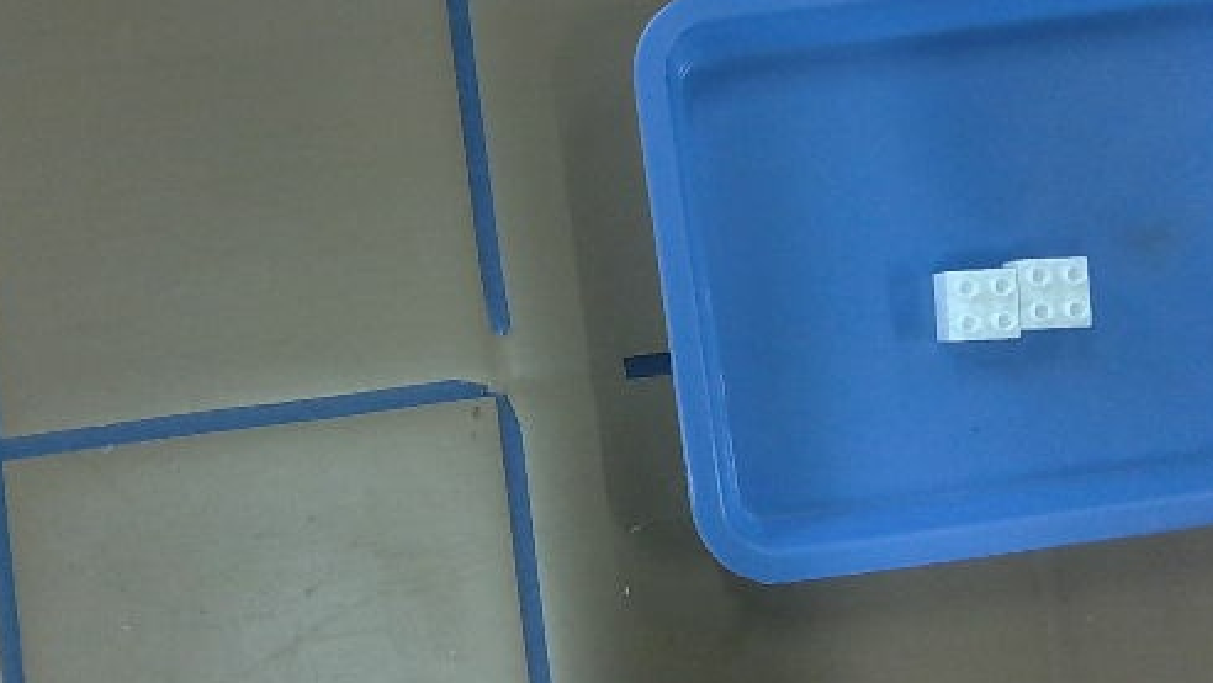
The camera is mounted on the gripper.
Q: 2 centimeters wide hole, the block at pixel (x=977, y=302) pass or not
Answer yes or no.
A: no
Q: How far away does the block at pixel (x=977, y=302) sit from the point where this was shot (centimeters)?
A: 51.7 centimeters
